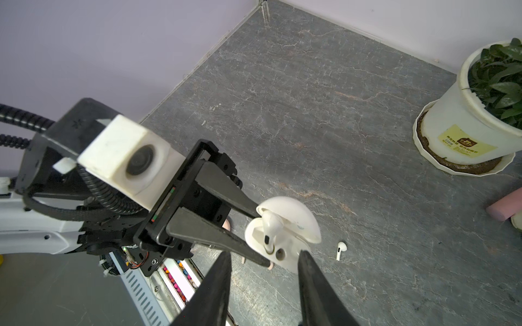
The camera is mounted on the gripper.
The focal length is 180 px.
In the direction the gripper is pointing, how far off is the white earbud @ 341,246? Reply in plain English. Approximately 18.1 cm.
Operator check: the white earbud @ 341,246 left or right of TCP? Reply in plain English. I'd say right.
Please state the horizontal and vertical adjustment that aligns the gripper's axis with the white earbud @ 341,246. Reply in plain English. Move 14.9 cm right and 20.8 cm down.
